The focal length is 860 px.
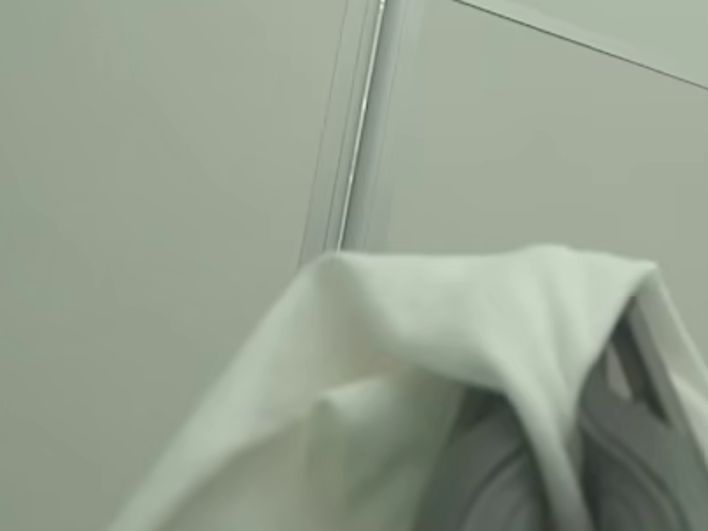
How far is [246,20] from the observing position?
0.75 metres

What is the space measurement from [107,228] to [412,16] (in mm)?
312

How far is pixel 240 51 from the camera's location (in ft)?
2.46

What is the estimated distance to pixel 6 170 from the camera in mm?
697

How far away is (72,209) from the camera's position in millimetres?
707

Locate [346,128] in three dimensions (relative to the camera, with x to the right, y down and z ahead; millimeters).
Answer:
(-5, -119, 769)

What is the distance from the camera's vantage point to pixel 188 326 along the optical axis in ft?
2.38

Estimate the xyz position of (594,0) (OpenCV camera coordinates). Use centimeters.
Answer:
(24.1, -27.2, 84.3)

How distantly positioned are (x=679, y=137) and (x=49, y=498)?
2.138 feet

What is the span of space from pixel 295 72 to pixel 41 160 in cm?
20.3

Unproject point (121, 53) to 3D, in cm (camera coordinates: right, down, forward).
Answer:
(-17.3, -16.5, 72.4)

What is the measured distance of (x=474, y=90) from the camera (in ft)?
2.64

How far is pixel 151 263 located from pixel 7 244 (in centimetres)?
9.5

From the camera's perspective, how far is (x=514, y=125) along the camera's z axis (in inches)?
32.11

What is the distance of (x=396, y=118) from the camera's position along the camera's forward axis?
2.562ft

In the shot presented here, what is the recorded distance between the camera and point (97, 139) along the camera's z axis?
71.5cm
